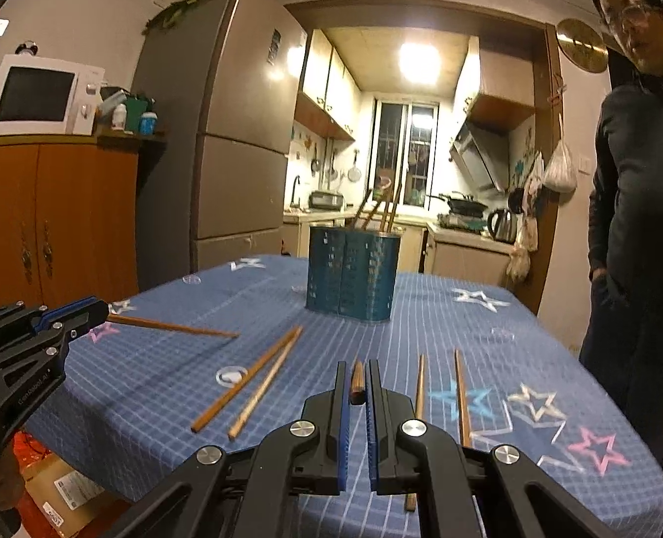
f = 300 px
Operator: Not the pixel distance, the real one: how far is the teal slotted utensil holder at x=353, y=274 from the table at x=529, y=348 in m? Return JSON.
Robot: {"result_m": 0.308}
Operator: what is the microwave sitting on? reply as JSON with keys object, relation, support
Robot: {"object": "microwave", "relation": "on", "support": "wooden cabinet"}
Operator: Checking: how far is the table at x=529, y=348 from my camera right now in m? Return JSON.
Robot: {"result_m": 0.392}
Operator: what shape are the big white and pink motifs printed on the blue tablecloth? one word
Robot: Stars
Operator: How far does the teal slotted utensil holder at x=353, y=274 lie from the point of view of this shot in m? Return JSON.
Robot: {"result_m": 0.467}
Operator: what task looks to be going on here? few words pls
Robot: putting chopsticks into a holder
